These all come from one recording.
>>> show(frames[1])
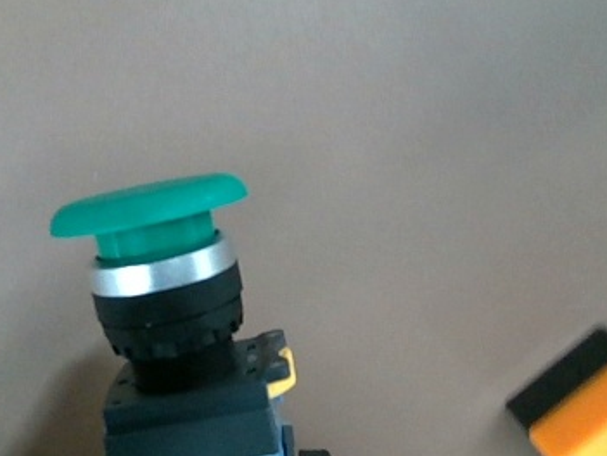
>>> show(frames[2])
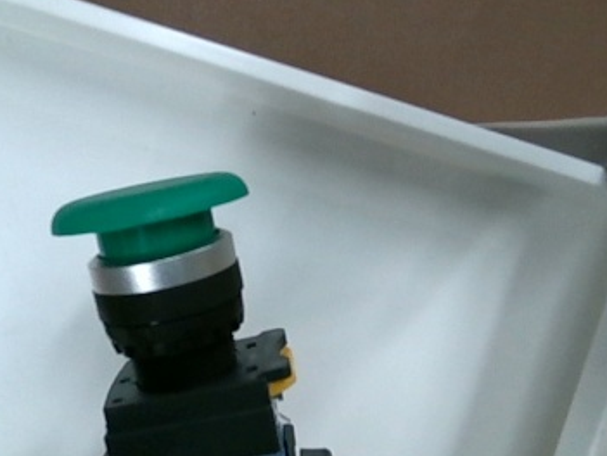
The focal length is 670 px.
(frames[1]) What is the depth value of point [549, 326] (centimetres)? 37.9 centimetres
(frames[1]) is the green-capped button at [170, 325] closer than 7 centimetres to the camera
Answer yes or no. no
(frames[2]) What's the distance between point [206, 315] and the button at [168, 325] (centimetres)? 0.7 centimetres
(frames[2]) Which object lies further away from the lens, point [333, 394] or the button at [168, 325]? point [333, 394]
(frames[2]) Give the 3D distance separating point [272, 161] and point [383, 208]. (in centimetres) 4.1 centimetres
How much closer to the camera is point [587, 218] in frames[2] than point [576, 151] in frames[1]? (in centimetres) 12.8 centimetres
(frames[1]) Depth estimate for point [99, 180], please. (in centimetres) 32.9 centimetres
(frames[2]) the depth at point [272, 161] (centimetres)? 22.0 centimetres
